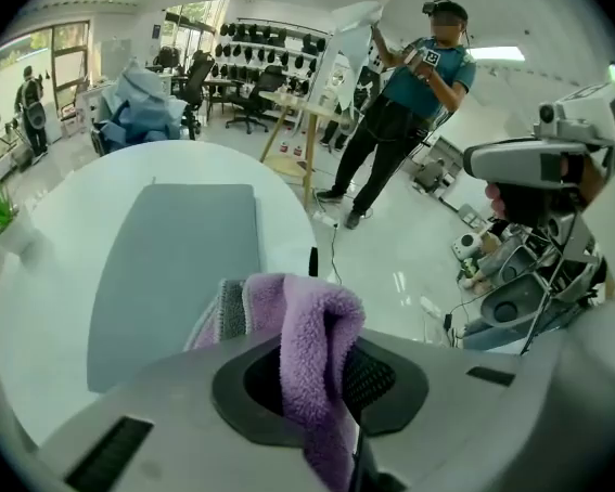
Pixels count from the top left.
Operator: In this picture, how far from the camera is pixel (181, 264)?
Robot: Roughly 4.7 in.
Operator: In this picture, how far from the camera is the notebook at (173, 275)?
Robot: Roughly 4.4 in.
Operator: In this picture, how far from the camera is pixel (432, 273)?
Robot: Roughly 55.6 in.
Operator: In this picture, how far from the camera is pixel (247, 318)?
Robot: Roughly 4.2 in.
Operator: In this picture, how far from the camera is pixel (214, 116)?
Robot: Roughly 87.5 in.
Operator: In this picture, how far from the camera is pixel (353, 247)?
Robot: Roughly 49.9 in.
